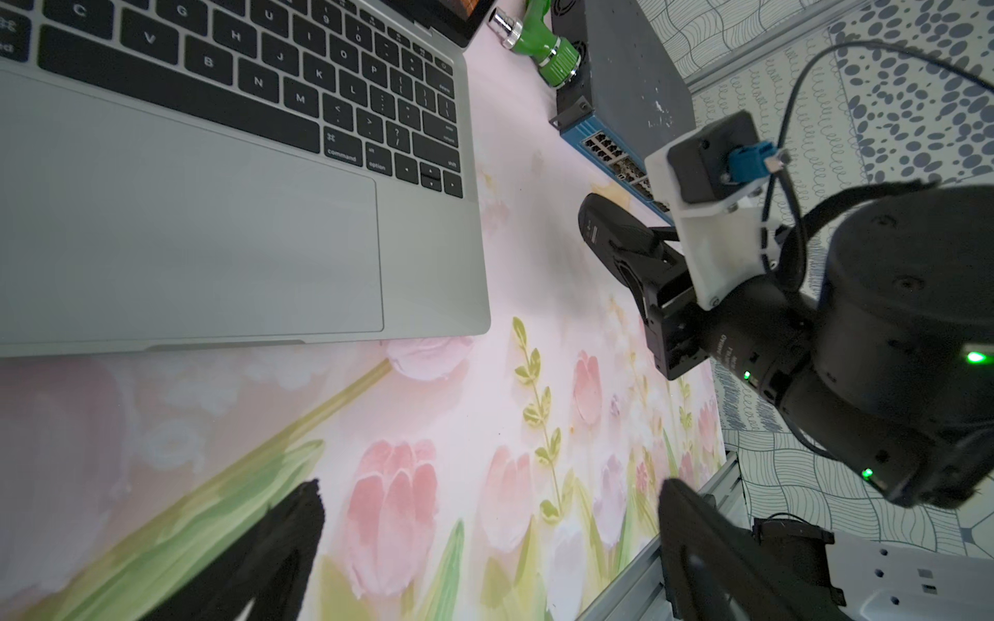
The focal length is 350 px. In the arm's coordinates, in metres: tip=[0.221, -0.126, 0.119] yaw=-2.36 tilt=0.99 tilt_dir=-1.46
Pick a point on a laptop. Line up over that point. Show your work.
Laptop: at (239, 169)
Where the gripper would land: (333, 452)
Gap right in the picture ≈ -0.058 m
Gap up in the picture ≈ 0.120 m
Picture right, in the arm's axes = (cos(yaw), sin(yaw)) = (cos(-2.36), sin(-2.36)) = (-0.710, -0.704)
Picture up, in the arm's axes = (-sin(yaw), cos(yaw)) = (0.704, -0.710)
Move = gap right × picture right + gap up × picture up = -0.058 × (-0.710, -0.704) + 0.120 × (0.704, -0.710) = (0.126, -0.044) m
Target = tip + move = (0.221, -0.126) + (0.126, -0.044) = (0.347, -0.170) m
Distance to move = √(0.126² + (-0.044)²) = 0.133 m
Already lined up (within 0.02 m)? 0.133 ≥ 0.02, so no
